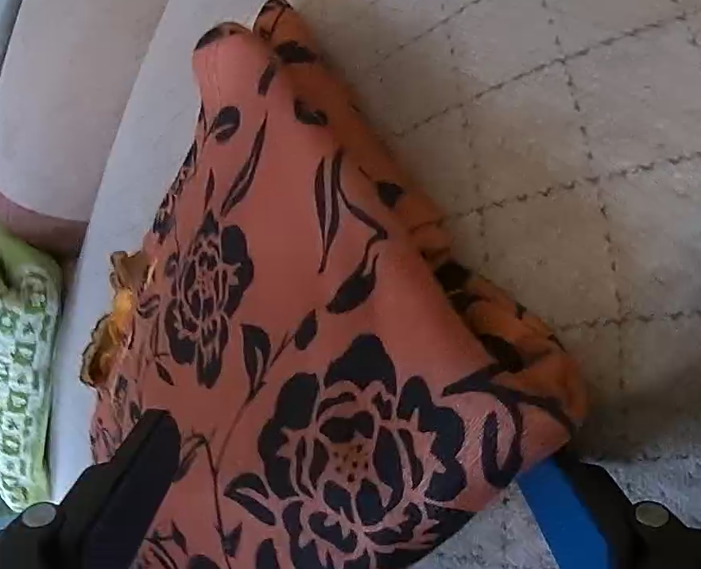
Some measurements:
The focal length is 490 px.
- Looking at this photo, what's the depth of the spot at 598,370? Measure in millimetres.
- About 113 millimetres from the camera.
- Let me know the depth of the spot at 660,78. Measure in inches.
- About 4.1 inches.
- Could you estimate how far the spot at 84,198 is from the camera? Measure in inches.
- The depth is 27.0 inches.
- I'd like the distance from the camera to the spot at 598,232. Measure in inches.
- Depth: 4.6 inches.
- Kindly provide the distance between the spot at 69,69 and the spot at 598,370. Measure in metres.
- 0.724 metres or so.
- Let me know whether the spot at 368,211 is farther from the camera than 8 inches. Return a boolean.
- False
